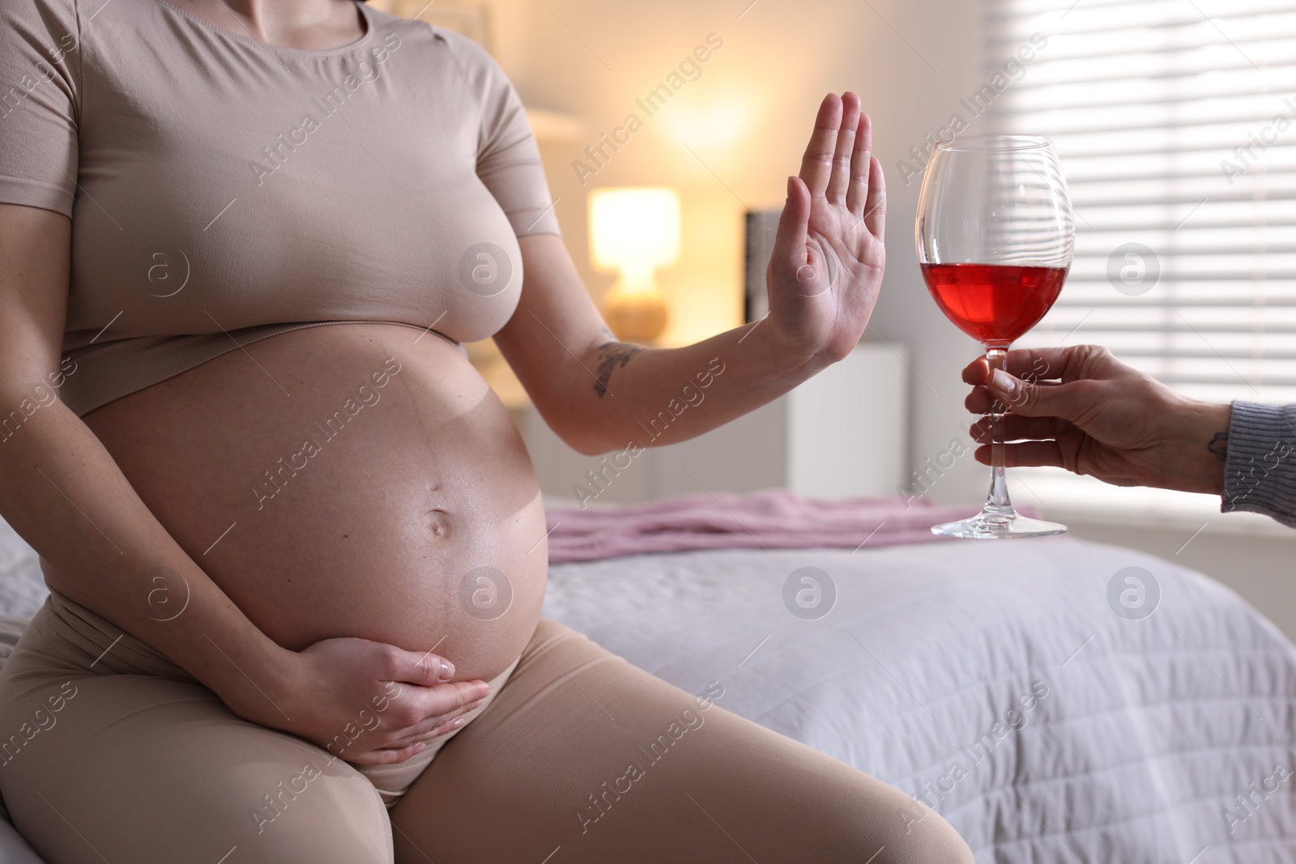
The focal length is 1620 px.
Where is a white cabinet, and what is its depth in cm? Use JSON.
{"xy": [761, 443], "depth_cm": 296.4}
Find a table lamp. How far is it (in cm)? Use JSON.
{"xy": [634, 254], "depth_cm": 324.0}
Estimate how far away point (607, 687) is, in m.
1.232
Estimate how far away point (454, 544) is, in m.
1.212
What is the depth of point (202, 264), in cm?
117.5
